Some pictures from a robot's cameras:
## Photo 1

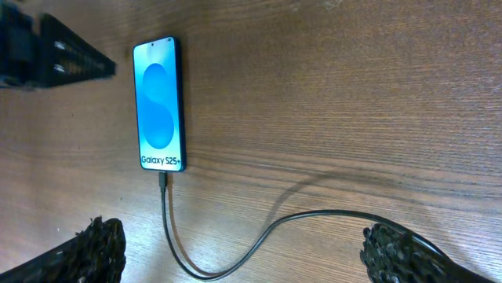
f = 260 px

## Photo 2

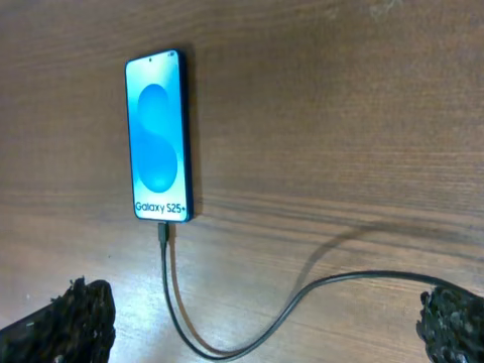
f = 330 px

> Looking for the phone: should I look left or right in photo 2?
left
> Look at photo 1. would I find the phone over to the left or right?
left
